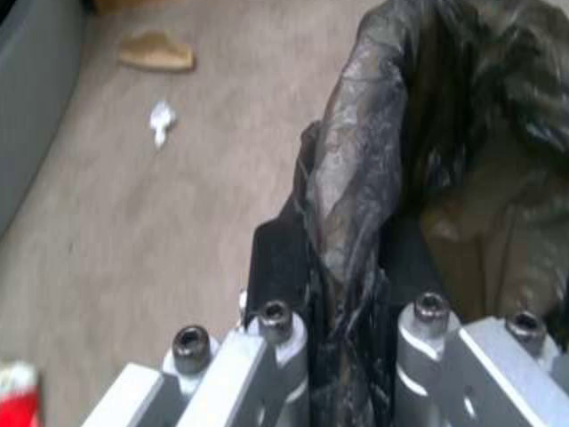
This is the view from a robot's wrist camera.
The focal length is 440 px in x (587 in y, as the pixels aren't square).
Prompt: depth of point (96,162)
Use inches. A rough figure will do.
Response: 33

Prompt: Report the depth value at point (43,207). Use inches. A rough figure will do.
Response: 31

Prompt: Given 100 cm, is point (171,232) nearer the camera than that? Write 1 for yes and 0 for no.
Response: 1

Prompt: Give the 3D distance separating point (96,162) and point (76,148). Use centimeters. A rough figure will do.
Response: 7

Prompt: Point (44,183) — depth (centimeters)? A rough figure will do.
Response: 83

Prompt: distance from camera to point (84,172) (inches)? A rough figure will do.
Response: 33

